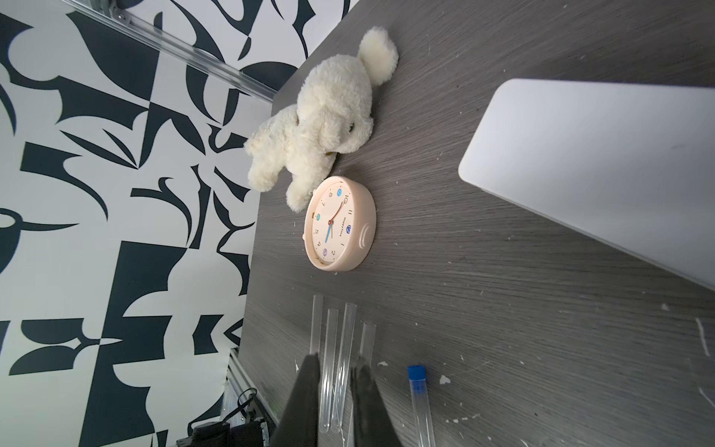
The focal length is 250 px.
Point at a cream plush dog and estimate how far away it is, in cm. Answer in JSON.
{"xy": [321, 126], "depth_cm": 30.0}
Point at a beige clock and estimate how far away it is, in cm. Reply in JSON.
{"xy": [339, 230], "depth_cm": 32.9}
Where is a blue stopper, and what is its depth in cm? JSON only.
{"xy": [415, 371], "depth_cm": 23.5}
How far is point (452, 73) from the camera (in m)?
0.27
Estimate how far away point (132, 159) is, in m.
0.59
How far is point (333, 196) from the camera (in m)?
0.35
